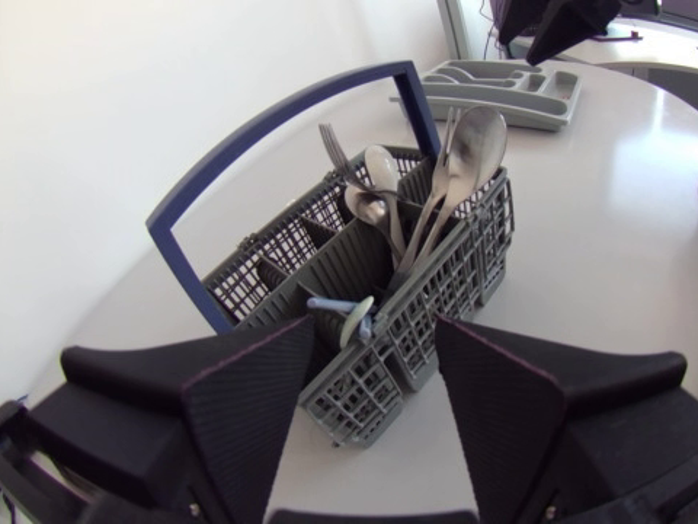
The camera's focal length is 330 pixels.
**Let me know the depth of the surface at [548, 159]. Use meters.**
0.395

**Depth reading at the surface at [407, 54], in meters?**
1.021

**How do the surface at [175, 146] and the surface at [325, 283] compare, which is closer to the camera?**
surface at [325, 283]

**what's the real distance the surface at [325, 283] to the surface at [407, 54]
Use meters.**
1.126

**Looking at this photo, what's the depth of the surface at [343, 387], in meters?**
0.170

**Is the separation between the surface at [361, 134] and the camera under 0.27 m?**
no

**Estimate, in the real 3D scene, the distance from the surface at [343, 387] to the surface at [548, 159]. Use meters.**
0.424

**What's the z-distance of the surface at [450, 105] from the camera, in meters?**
0.528

